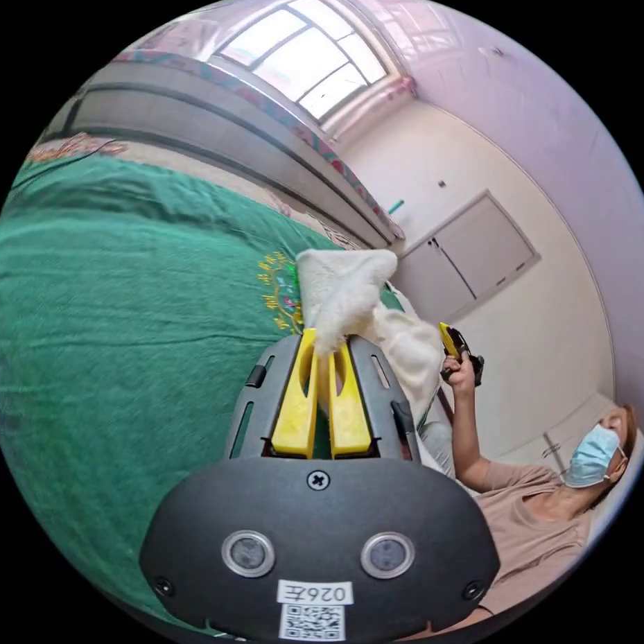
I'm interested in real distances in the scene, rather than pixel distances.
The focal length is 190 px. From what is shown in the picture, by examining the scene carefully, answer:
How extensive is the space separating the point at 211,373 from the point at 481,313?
9.115 feet

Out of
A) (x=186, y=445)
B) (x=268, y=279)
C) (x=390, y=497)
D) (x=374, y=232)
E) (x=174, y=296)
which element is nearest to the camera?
(x=390, y=497)

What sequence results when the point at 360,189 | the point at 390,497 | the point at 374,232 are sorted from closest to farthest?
the point at 390,497 → the point at 360,189 → the point at 374,232

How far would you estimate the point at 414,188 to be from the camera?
7.501 ft

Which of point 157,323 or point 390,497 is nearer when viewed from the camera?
point 390,497

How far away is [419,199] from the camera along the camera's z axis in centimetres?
228.5

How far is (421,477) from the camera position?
42 millimetres

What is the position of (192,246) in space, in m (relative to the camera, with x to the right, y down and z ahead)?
(-0.198, -0.117, 0.247)

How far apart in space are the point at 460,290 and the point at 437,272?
39.4cm

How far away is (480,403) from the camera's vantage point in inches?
73.41

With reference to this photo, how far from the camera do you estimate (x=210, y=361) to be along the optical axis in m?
0.19

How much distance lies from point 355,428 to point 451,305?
106.94 inches

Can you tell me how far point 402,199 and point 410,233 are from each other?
19.39 inches

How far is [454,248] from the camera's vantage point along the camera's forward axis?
2112 mm

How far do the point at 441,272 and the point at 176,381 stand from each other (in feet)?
9.20

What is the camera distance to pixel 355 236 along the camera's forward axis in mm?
2115

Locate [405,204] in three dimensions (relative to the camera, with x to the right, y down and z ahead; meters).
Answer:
(1.215, -1.725, 2.407)

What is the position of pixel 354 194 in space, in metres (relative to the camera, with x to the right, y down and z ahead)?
(0.288, -1.148, 1.528)

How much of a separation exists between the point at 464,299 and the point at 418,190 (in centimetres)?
167.6

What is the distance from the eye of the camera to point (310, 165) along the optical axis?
3.648ft

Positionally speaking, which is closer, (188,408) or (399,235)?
(188,408)

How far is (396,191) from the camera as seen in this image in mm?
2445

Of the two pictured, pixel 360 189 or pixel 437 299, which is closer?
pixel 360 189
